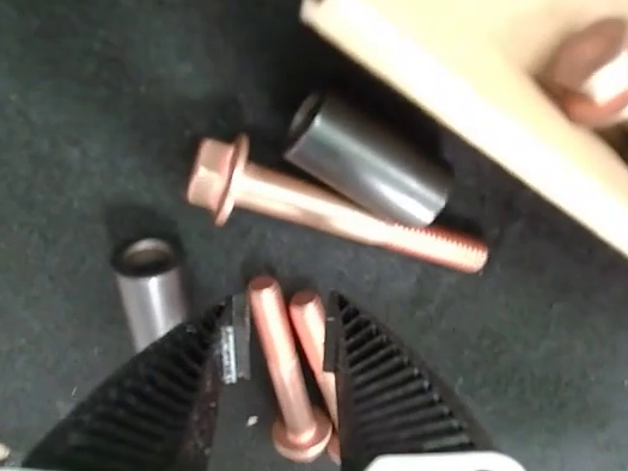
> Can you tell me whether the spot at 475,353 or the spot at 282,69 is closer to the camera?
the spot at 282,69
> am i right that the spot at 328,411 is further from camera than the dark sleeve @ 367,163
yep
> Find the distance between the dark sleeve @ 367,163 and the spot at 79,349.
roughly 11.6 centimeters
> What is the depth value of the spot at 248,169?
roughly 12.1 centimeters
> Report the depth value at the spot at 613,293.
roughly 13.3 centimeters
> Estimate the distance between the camera and the spot at 462,262.
roughly 13.2 centimeters
> What's the distance to the spot at 79,349 from the camera position?
roughly 17.1 centimeters
> how far is it the spot at 328,411 to the spot at 475,353
roughly 5.3 centimeters
